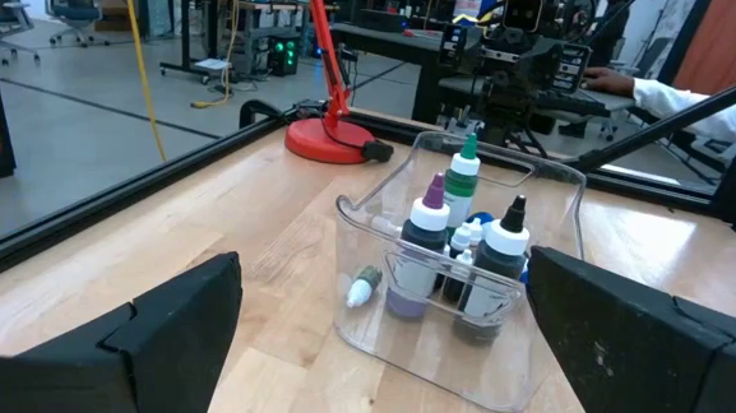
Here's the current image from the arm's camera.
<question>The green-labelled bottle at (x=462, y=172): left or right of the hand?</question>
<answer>right</answer>
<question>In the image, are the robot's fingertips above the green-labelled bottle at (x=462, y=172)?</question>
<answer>no</answer>
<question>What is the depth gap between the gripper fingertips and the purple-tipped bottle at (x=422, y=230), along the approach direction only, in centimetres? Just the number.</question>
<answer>16.9</answer>
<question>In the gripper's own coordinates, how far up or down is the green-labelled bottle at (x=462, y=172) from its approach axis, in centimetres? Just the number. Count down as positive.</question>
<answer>6.7</answer>
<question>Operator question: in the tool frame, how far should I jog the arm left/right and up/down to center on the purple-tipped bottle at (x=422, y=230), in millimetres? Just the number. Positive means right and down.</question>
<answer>(46, 73)</answer>
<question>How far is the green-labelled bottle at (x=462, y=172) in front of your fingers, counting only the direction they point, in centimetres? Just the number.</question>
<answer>28.4</answer>
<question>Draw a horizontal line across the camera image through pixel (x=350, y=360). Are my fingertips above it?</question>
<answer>yes</answer>
